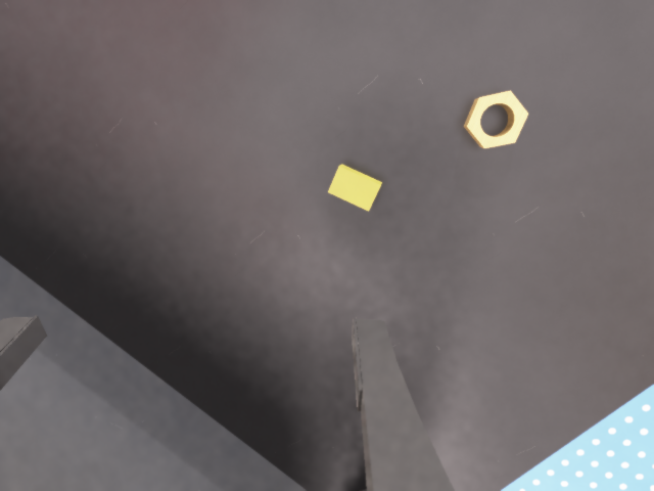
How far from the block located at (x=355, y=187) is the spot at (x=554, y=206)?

Around 0.168 m.

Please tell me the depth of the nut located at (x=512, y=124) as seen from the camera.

0.306 m, roughly.

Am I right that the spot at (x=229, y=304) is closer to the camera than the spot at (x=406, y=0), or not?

No

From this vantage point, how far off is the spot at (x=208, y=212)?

Looks like 0.395 m.

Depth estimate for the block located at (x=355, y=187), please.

Close to 0.343 m.

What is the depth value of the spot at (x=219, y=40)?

Its depth is about 0.345 m.

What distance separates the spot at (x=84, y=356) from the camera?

That's 0.636 m.

